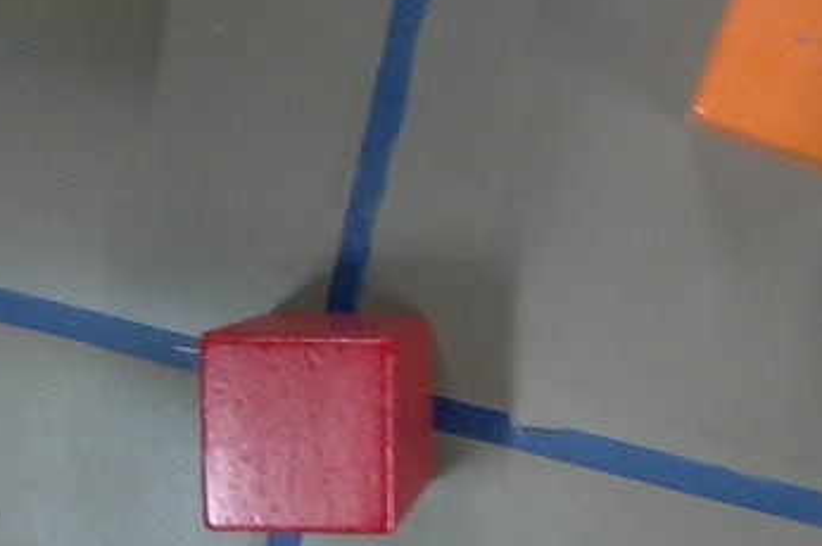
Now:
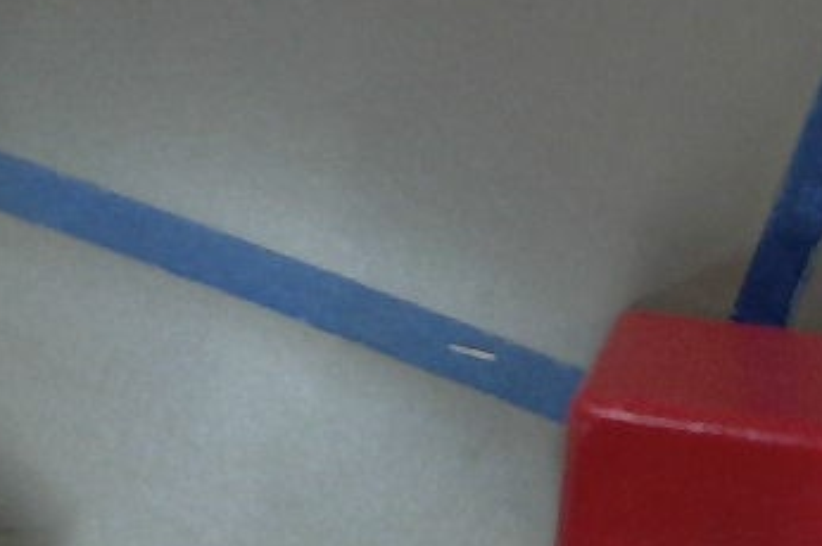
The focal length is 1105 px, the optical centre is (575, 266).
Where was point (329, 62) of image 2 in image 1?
[92, 197]
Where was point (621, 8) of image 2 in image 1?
[246, 153]
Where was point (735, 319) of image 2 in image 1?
[326, 311]
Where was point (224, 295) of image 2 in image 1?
[42, 335]
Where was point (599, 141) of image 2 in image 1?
[243, 224]
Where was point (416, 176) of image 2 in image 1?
[146, 254]
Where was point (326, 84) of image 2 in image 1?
[92, 208]
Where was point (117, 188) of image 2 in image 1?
out of view
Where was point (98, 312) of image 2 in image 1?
out of view
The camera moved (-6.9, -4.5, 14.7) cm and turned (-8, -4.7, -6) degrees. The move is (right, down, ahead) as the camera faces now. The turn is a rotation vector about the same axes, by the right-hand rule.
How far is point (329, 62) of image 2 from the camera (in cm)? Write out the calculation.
Same point in image 1: (92, 197)
Lens distortion: small
Corrected for the turn = (92, 197) rotated by (8, 4.7, 6) degrees = (205, -1)
Shift in x = 205 - 329 = -124 px
Pixels from centre = 205 - 575 = -370 px
Depth = (focal length * move right - pixels from centre * move ahead) / shift = (1105 * (-6.9) - (-370) * 14.7) / (-124) = (-7624.5 - (-5439)) / (-124) = -2185.5 / (-124) = 17.6 cm
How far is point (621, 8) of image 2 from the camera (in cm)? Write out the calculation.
Same point in image 1: (246, 153)
Lens distortion: small
Corrected for the turn = (246, 153) rotated by (8, 4.7, 6) degrees = (357, -32)
Shift in x = 357 - 621 = -264 px
Pixels from centre = 357 - 575 = -218 px
Depth = (focal length * move right - pixels from centre * move ahead) / shift = (1105 * (-6.9) - (-218) * 14.7) / (-264) = (-7624.5 - (-3204.6)) / (-264) = -4419.9 / (-264) = 16.7 cm
